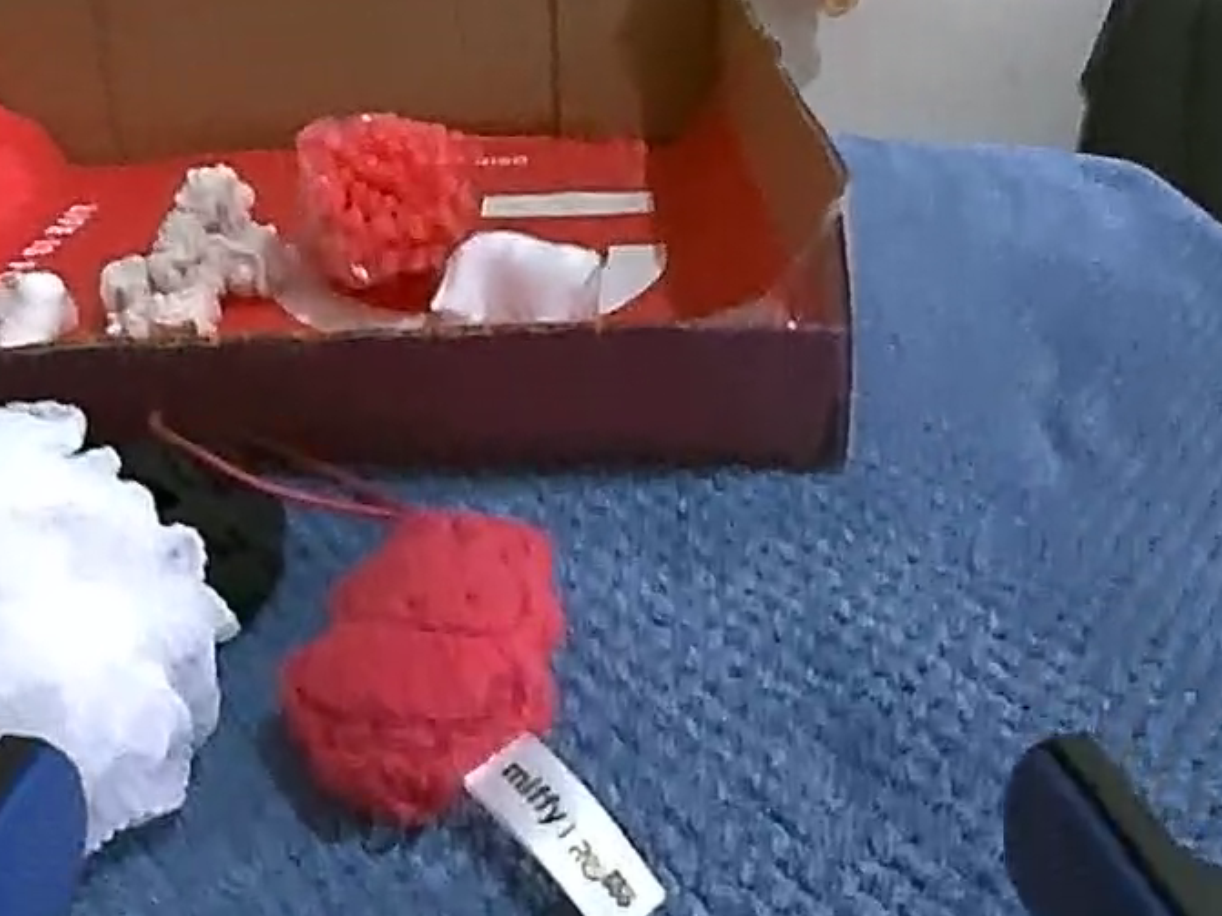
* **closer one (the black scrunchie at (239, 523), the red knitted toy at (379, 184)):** black scrunchie
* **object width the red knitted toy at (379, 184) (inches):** 2.0
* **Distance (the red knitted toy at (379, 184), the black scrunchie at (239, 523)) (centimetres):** 13.2
